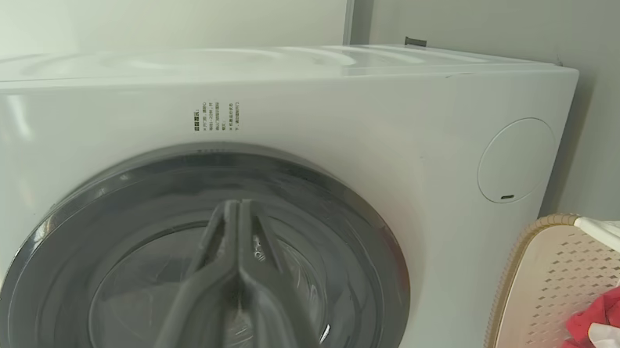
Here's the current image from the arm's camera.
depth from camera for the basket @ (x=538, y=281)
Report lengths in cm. 45.4 centimeters
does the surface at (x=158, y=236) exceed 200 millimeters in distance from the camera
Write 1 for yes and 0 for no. 1
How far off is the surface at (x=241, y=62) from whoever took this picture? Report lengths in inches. 19.5 inches
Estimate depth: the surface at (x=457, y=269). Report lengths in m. 0.545 meters
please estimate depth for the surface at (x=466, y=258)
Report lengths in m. 0.541 meters
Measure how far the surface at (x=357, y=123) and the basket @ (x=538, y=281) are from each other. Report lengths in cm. 26.7 centimeters
